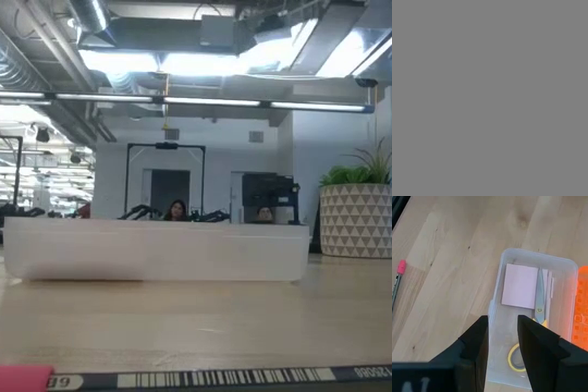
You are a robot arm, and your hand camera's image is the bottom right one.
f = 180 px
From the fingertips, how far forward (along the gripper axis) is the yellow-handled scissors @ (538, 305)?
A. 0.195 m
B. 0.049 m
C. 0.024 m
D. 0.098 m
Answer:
A.
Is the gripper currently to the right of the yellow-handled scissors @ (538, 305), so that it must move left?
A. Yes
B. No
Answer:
B.
